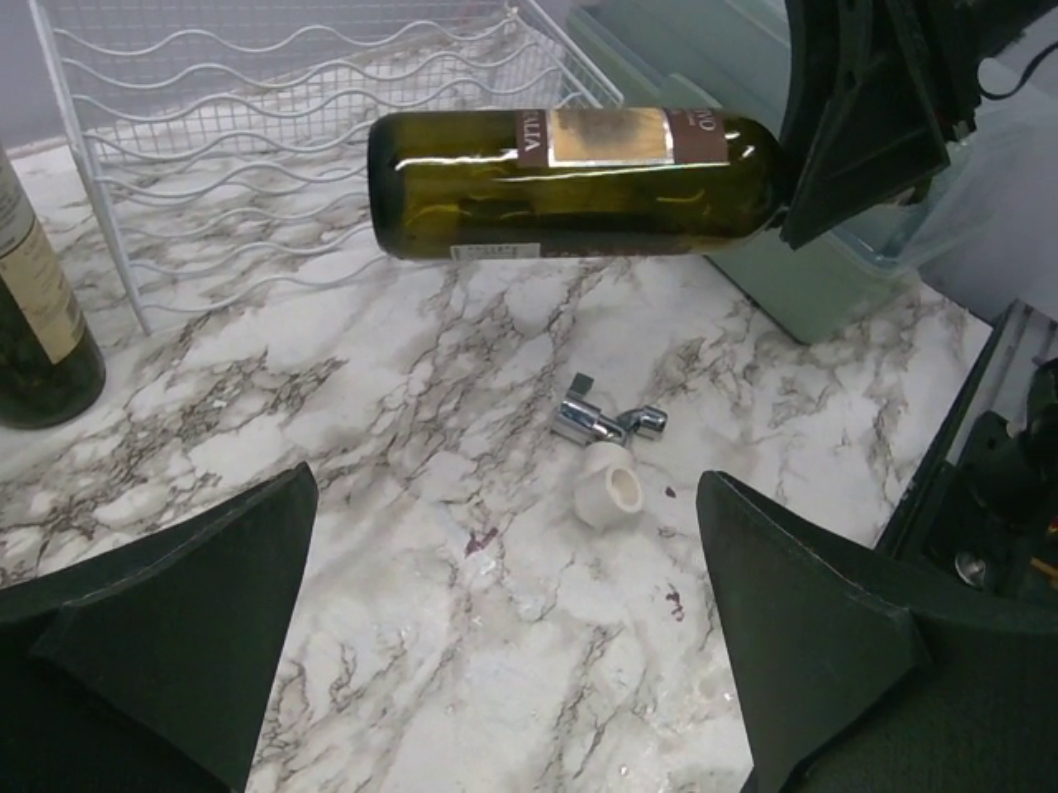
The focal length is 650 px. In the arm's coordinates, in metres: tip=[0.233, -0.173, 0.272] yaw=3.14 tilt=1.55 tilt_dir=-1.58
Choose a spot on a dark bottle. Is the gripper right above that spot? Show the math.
Dark bottle: at (490, 182)
Where the gripper would land: (427, 733)
Offset right in the image: about -0.005 m (as if seen from straight overhead; perspective puts the point's pixel right of the landing spot)
Offset up in the image: about 0.196 m
Image right, in the arm's axes = (cos(yaw), sin(yaw)) = (cos(3.14), sin(3.14)) = (-1.000, 0.002)
Image up, in the arm's axes = (-sin(yaw), cos(yaw)) = (-0.002, -1.000)
Move = offset right * image right + offset up * image up = -0.005 * (-1.000, 0.002) + 0.196 * (-0.002, -1.000) = (0.005, -0.196) m
New position = tip + move = (0.233, -0.173) + (0.005, -0.196) = (0.238, -0.369) m
Length of the move = sqrt(0.005^2 + (-0.196)^2) = 0.196 m
Lined up (within 0.02 m)? 0.196 >= 0.02, so no
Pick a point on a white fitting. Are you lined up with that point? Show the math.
White fitting: at (607, 494)
Where the gripper would land: (427, 733)
Offset right in the image: about 0.093 m
Offset up in the image: about 0.127 m
Image right, in the arm's axes = (cos(yaw), sin(yaw)) = (cos(3.14), sin(3.14)) = (-1.000, 0.002)
Image up, in the arm's axes = (-sin(yaw), cos(yaw)) = (-0.002, -1.000)
Move = offset right * image right + offset up * image up = 0.093 * (-1.000, 0.002) + 0.127 * (-0.002, -1.000) = (-0.093, -0.127) m
New position = tip + move = (0.233, -0.173) + (-0.093, -0.127) = (0.140, -0.300) m
Length of the move = sqrt((-0.093)^2 + (-0.127)^2) = 0.157 m
Lined up (within 0.02 m)? 0.157 >= 0.02, so no
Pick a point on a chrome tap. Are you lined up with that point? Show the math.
Chrome tap: at (579, 422)
Where the gripper would land: (427, 733)
Offset right in the image: about 0.086 m
Offset up in the image: about 0.203 m
Image right, in the arm's axes = (cos(yaw), sin(yaw)) = (cos(3.14), sin(3.14)) = (-1.000, 0.002)
Image up, in the arm's axes = (-sin(yaw), cos(yaw)) = (-0.002, -1.000)
Move = offset right * image right + offset up * image up = 0.086 * (-1.000, 0.002) + 0.203 * (-0.002, -1.000) = (-0.086, -0.203) m
New position = tip + move = (0.233, -0.173) + (-0.086, -0.203) = (0.147, -0.376) m
Length of the move = sqrt((-0.086)^2 + (-0.203)^2) = 0.220 m
Lined up (within 0.02 m)? 0.220 >= 0.02, so no
